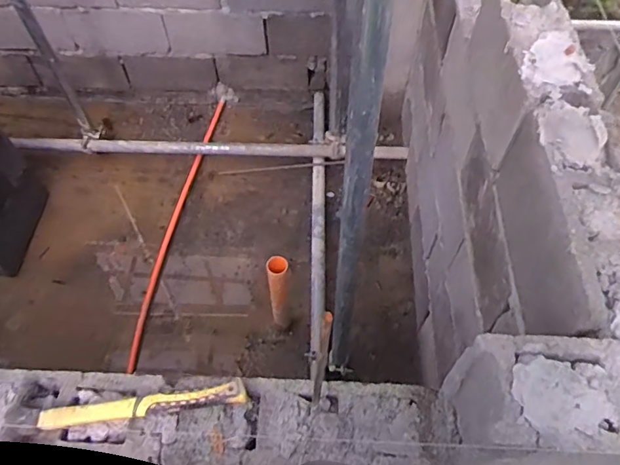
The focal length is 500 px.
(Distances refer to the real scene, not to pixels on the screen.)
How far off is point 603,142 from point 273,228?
4.204 ft

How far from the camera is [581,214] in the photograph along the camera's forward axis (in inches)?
26.48

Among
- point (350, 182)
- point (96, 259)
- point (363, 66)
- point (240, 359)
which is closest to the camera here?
point (363, 66)

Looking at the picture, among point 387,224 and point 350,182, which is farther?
point 387,224

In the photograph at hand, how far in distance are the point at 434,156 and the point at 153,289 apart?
40.75 inches

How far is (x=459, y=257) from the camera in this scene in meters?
1.182

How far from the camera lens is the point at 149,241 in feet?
6.020

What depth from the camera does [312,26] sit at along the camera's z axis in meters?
1.931

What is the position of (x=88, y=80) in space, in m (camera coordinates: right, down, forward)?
(-0.904, -0.620, 2.042)

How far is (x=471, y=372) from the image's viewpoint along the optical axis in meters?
0.611

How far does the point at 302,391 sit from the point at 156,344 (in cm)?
100.0

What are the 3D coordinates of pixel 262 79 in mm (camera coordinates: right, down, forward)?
(-203, -655, 2139)

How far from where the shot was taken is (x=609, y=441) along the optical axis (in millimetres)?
505

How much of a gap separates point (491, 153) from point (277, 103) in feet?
4.722

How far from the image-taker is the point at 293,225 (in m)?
1.887

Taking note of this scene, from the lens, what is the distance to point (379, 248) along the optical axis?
5.983 feet

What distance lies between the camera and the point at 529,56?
2.792ft

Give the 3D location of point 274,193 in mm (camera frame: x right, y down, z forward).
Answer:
(-137, -153, 1959)

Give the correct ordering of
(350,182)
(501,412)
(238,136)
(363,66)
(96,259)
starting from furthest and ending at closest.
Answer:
1. (238,136)
2. (96,259)
3. (350,182)
4. (363,66)
5. (501,412)

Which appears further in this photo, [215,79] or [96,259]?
[215,79]

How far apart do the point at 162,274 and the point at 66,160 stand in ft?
2.010

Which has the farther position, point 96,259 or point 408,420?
point 96,259

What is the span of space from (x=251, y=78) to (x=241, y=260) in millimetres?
835
